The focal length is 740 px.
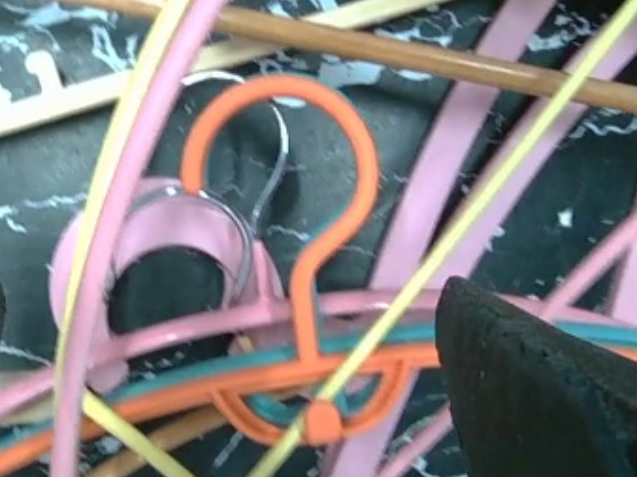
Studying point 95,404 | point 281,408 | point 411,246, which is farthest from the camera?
point 411,246

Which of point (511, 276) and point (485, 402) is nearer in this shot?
point (485, 402)

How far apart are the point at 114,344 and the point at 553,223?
177mm

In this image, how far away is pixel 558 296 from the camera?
278mm

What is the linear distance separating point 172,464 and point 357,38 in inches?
5.77

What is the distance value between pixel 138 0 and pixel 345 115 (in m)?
0.076

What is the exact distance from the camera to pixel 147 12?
22.9 centimetres

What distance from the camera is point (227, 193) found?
0.902 feet

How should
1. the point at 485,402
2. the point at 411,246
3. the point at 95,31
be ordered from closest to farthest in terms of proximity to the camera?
the point at 485,402
the point at 95,31
the point at 411,246

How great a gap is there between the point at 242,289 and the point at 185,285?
0.98 inches

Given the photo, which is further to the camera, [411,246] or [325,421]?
[411,246]

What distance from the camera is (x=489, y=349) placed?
0.418 ft

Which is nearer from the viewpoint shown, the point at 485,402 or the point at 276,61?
the point at 485,402

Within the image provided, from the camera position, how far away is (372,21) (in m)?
0.263

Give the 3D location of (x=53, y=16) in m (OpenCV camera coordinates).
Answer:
(-0.097, -0.081, 0.257)

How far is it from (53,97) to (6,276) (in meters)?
0.069

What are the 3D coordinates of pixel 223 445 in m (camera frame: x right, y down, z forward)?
(-0.036, 0.078, 0.279)

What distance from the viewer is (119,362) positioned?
0.843ft

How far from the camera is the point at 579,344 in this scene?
0.375 feet

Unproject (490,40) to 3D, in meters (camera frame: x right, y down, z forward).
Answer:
(0.065, -0.076, 0.288)

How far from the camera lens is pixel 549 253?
1.001 ft

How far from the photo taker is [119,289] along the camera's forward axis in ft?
0.879

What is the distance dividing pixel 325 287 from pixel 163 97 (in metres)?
0.146
